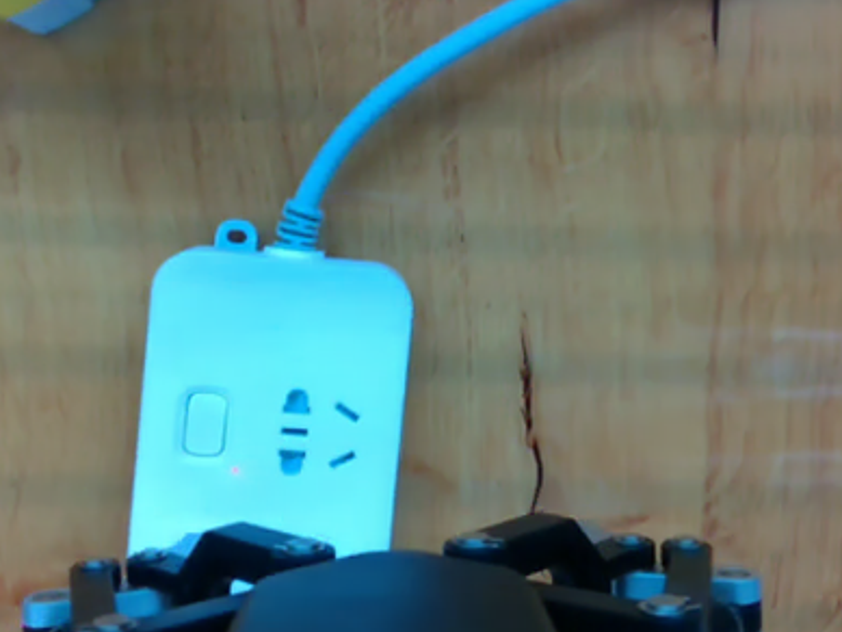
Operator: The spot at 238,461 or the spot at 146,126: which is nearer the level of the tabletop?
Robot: It's the spot at 146,126.
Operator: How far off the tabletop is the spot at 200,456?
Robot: It's 27 millimeters up.
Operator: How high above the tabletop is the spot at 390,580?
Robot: Its height is 181 millimeters.
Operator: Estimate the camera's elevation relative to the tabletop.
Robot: The camera is at 304 millimeters.
